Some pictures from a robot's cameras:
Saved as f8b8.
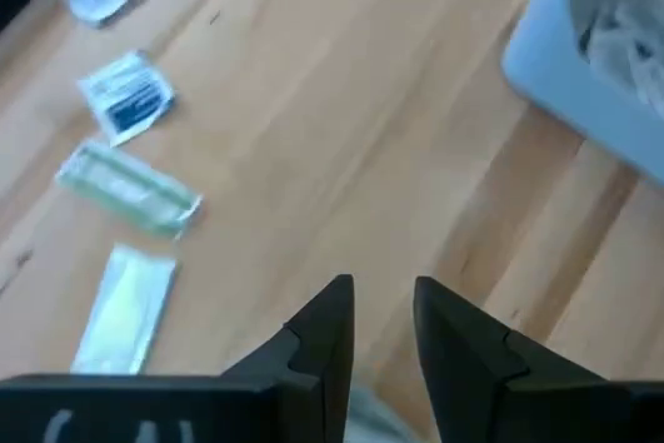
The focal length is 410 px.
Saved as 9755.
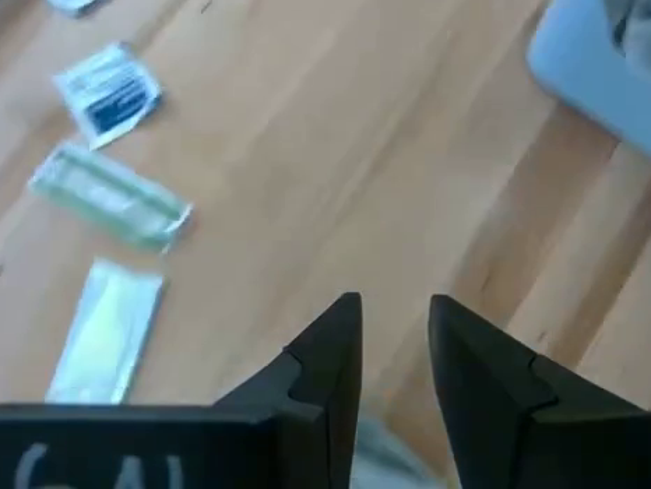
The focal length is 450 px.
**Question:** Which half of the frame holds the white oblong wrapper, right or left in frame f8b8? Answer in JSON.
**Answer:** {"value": "left"}

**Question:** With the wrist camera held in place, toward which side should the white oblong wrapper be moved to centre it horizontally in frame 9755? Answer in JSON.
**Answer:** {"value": "right"}

